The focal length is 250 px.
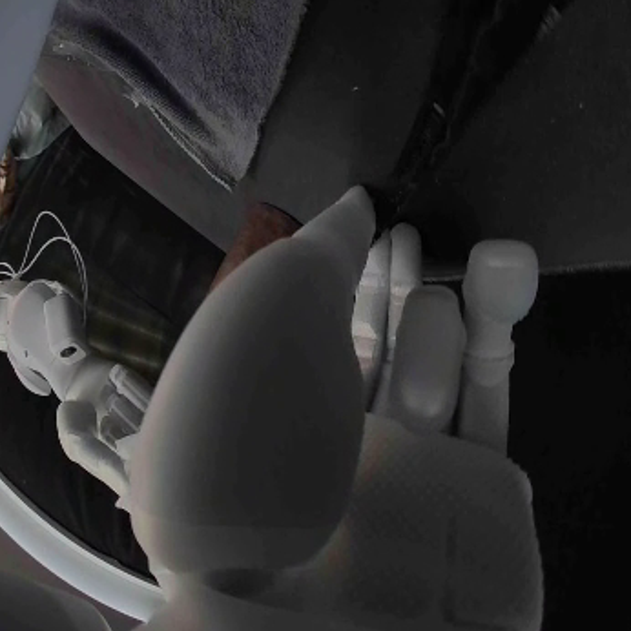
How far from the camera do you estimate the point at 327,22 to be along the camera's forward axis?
0.213 ft

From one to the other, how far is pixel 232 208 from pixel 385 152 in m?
0.24

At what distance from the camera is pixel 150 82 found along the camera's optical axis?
0.373 ft

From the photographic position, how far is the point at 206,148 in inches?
6.43

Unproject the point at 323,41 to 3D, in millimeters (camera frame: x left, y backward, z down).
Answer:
(-3, -72, -83)

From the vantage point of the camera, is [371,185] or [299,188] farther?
[299,188]

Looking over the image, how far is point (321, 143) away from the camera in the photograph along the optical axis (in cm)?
12.4

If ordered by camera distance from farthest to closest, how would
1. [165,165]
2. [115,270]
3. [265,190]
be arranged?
[115,270]
[165,165]
[265,190]

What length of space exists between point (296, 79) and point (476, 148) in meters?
0.08

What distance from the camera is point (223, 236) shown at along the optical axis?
0.45m

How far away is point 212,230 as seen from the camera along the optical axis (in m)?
0.47

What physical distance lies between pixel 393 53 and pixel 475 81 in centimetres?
2.9

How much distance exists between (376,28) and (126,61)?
15.8 centimetres

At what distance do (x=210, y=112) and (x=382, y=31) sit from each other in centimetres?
12.1

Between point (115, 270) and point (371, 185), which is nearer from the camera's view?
point (371, 185)

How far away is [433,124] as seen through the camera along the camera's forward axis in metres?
0.08

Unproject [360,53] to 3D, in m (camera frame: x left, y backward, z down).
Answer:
(-0.016, -0.071, -0.077)

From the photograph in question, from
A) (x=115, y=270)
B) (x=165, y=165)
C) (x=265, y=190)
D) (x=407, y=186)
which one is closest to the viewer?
(x=407, y=186)

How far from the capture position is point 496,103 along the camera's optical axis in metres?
0.06

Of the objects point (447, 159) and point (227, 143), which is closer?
point (447, 159)

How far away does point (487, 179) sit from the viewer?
0.278 feet

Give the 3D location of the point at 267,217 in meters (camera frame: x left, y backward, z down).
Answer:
(0.045, -0.221, -0.072)

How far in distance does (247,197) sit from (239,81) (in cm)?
14.2
